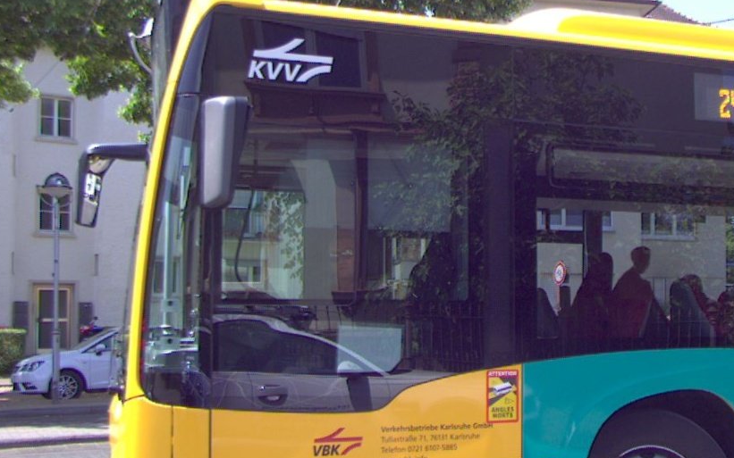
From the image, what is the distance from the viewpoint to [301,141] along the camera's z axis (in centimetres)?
407

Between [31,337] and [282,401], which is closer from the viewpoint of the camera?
[282,401]

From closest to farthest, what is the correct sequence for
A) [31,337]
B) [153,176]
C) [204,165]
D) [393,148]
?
1. [204,165]
2. [153,176]
3. [393,148]
4. [31,337]

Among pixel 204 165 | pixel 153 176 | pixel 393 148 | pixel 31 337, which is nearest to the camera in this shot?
pixel 204 165

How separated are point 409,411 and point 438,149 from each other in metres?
1.24

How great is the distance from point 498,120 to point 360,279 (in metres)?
1.00

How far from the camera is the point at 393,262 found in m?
5.09

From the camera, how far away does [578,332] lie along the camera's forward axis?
5025 mm

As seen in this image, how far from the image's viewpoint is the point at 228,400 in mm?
3791

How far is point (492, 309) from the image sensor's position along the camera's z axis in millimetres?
4247

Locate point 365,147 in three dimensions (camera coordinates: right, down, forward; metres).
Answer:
(0.00, -0.37, 4.29)

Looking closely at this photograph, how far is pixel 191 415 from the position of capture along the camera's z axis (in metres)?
3.77

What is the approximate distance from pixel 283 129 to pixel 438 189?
80 cm

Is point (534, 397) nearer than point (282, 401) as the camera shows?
No

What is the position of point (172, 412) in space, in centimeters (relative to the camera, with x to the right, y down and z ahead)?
(-82, 76, 379)

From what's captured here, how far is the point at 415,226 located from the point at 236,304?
0.94m

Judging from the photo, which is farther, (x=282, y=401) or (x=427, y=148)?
(x=427, y=148)

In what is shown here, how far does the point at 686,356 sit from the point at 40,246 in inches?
1060

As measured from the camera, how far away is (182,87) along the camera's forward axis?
388 centimetres

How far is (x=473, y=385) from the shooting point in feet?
13.5

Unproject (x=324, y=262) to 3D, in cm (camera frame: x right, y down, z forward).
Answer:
(-20, 17, 449)

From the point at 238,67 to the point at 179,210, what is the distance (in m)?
0.66

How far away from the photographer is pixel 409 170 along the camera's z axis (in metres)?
4.29
